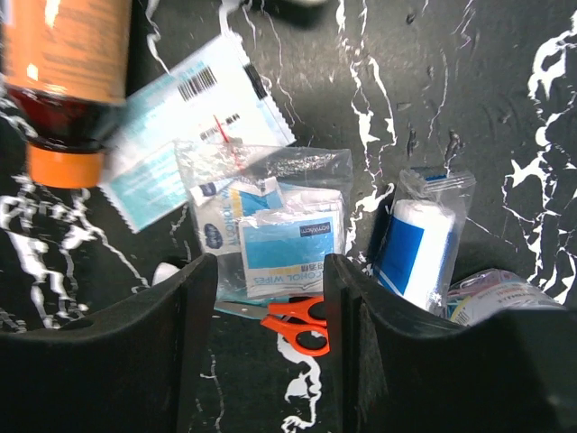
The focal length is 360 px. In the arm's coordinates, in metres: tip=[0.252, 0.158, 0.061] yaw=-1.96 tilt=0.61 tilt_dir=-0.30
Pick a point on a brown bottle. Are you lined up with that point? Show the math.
Brown bottle: pixel (63, 72)
Going straight down, the gripper lands at: (275, 237)
Error right in the picture ≈ -0.078 m
Error up in the picture ≈ 0.074 m
Picture right, in the arm's axes = (cos(yaw), sin(yaw)) = (cos(-1.96), sin(-1.96)) = (-0.379, -0.925)
Picture up, in the arm's axes = (-sin(yaw), cos(yaw)) = (0.925, -0.379)
Move = error right · picture right + error up · picture up = -0.078 · (-0.379, -0.925) + 0.074 · (0.925, -0.379) = (0.098, 0.044) m
New position = tip + move = (0.252, 0.158) + (0.098, 0.044) = (0.350, 0.202) m
Length of the move = √(0.098² + 0.044²) = 0.107 m
Lined up (within 0.02 m)? 0.107 ≥ 0.02, so no
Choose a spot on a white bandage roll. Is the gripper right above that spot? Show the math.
White bandage roll: pixel (410, 257)
Going straight down, the gripper lands at: (275, 237)
Error right in the picture ≈ 0.065 m
Error up in the picture ≈ -0.007 m
Picture right, in the arm's axes = (cos(yaw), sin(yaw)) = (cos(-1.96), sin(-1.96)) = (-0.379, -0.925)
Picture up, in the arm's axes = (-sin(yaw), cos(yaw)) = (0.925, -0.379)
Move = error right · picture right + error up · picture up = 0.065 · (-0.379, -0.925) + (-0.007) · (0.925, -0.379) = (-0.031, -0.057) m
New position = tip + move = (0.252, 0.158) + (-0.031, -0.057) = (0.221, 0.101) m
Length of the move = √((-0.031)² + (-0.057)²) = 0.065 m
Lined up (within 0.02 m)? 0.065 ≥ 0.02, so no
